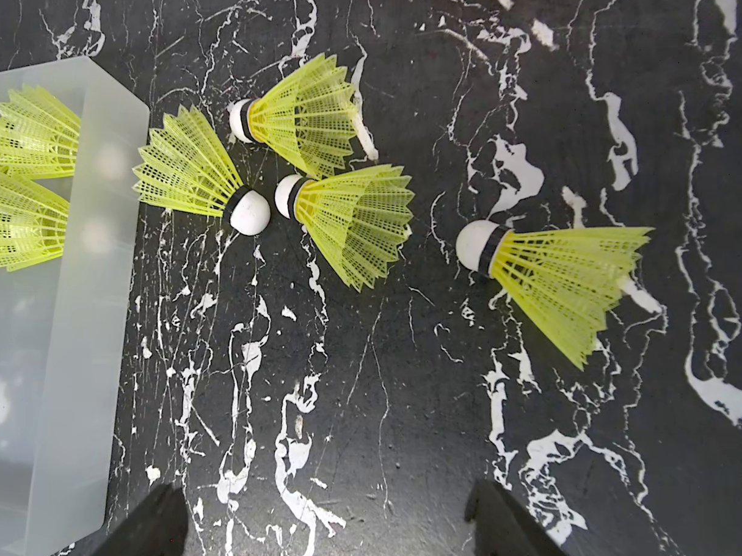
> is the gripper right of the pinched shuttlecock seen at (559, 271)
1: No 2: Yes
1
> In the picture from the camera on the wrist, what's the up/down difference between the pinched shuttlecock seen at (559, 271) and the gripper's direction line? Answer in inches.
up by 0.2 inches
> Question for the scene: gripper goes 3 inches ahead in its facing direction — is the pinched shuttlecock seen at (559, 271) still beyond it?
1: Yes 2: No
1
